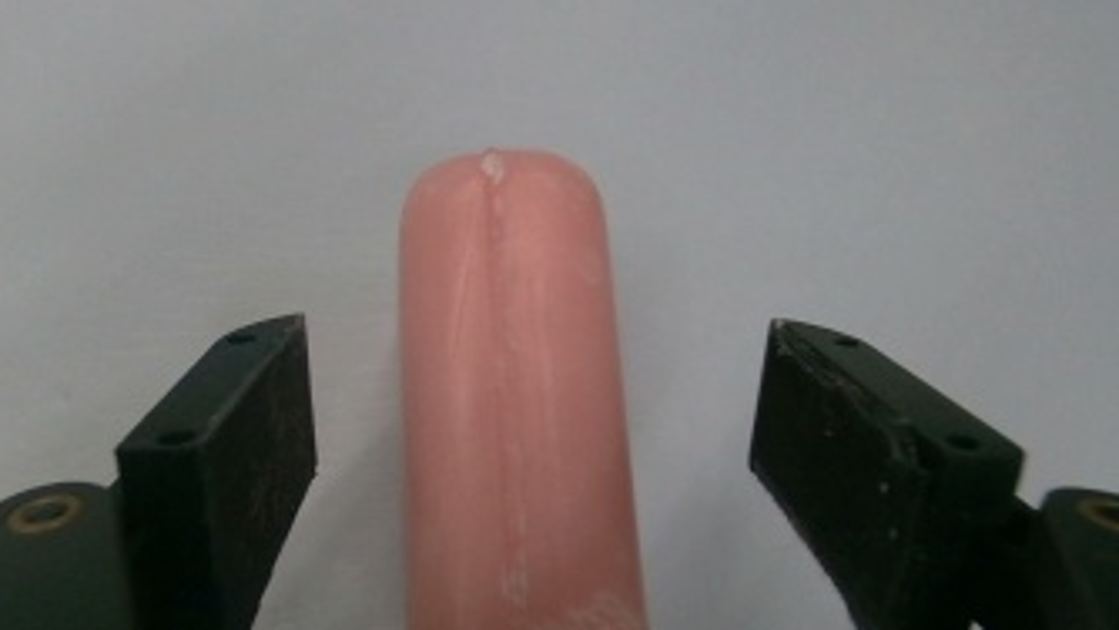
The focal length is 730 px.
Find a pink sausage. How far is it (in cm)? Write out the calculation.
Pixel: (524, 450)
Edge pixels: (406, 456), (627, 442)
Apparent size = √((627 − 406)² + (456 − 442)²) = 221 px
Physical size ≈ 2.9 cm
Distance = focal length × physical size ÷ apparent size = 730 × 2.9 ÷ 221 = 9.6 cm
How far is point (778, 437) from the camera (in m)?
0.102
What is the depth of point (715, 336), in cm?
15.6
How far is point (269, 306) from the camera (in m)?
0.148
